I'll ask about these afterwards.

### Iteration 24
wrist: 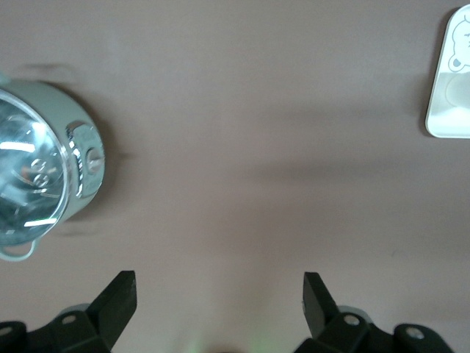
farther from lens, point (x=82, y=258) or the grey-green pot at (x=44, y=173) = point (x=82, y=258)

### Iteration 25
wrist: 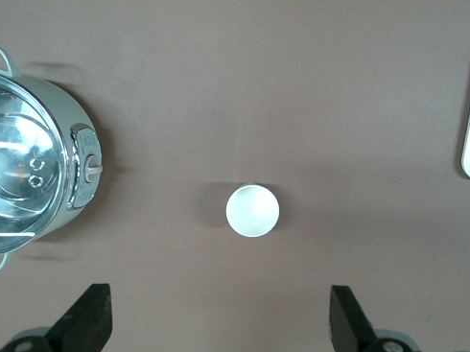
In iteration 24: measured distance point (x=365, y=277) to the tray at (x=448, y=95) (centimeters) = 40.2
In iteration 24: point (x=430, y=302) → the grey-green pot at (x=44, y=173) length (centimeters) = 85.8
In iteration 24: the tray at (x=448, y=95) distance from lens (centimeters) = 51.5
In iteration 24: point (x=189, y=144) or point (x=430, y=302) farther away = point (x=430, y=302)
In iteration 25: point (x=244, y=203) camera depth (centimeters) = 55.0
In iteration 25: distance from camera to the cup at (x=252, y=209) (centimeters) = 55.1
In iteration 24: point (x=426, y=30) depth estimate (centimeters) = 48.9
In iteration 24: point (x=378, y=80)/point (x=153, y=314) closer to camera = point (x=378, y=80)
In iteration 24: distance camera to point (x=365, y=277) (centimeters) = 63.2
